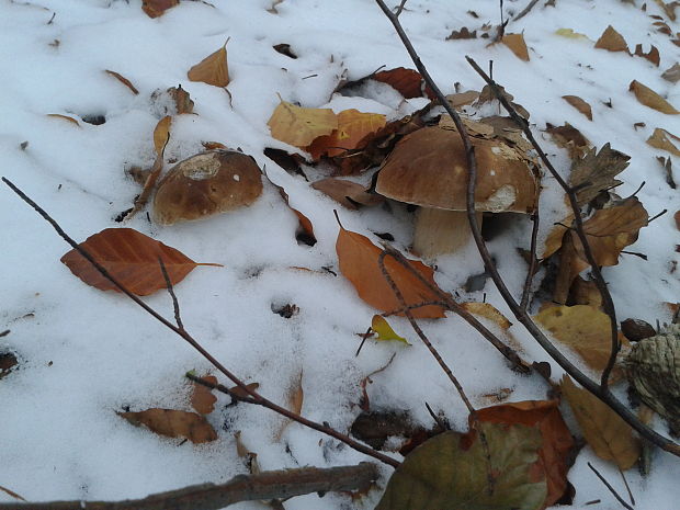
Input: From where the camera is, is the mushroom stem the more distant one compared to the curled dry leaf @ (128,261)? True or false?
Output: True
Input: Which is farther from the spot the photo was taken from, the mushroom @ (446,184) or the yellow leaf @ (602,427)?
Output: The mushroom
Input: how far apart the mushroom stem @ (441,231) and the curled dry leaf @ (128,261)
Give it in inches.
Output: 7.3 inches
